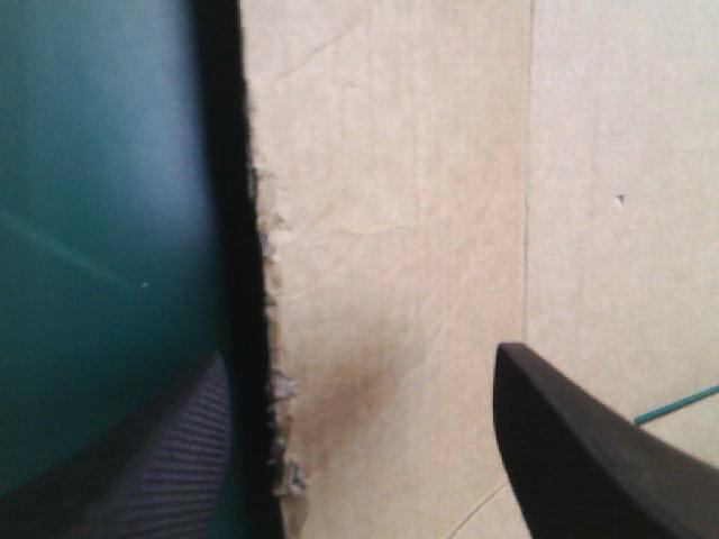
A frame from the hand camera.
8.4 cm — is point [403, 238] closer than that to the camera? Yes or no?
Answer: No.
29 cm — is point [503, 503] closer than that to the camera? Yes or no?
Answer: Yes.
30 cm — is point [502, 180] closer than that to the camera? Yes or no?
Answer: Yes.
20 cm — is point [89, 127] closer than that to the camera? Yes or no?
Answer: Yes.
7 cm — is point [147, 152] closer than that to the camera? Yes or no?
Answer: No.
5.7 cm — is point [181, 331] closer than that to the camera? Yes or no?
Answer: No.
